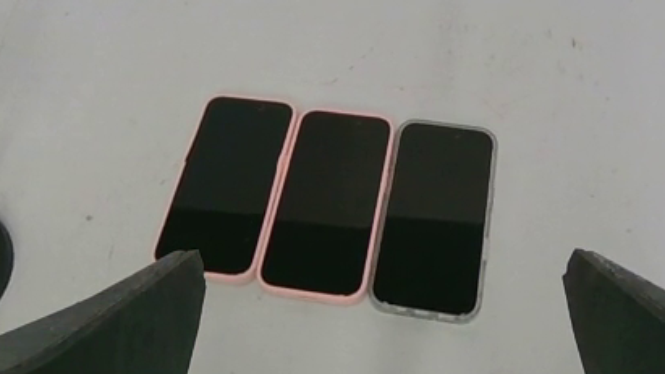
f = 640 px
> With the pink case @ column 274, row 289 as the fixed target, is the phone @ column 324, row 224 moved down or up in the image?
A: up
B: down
B
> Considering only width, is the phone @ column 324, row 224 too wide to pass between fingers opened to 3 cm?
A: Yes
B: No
A
